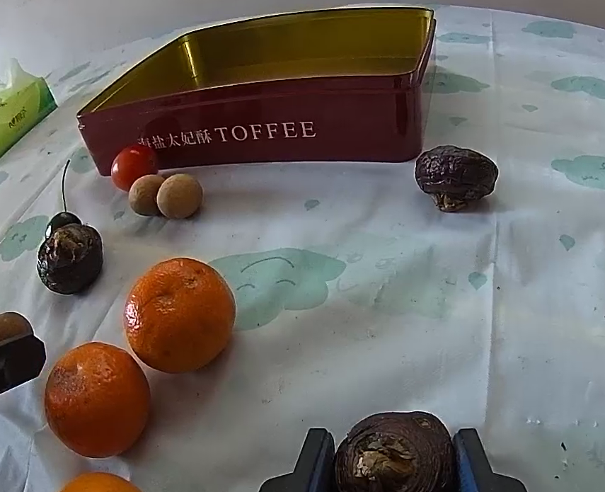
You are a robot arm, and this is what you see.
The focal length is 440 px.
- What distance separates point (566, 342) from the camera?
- 5.2 in.
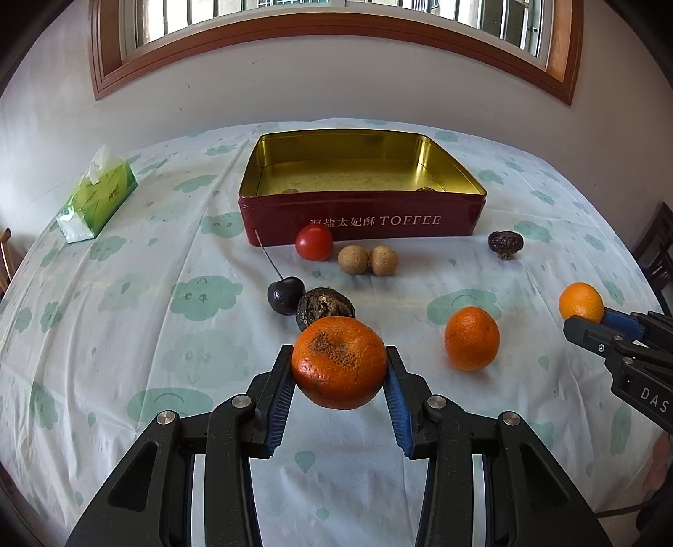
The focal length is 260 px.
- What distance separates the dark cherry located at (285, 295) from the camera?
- 6.7 in.
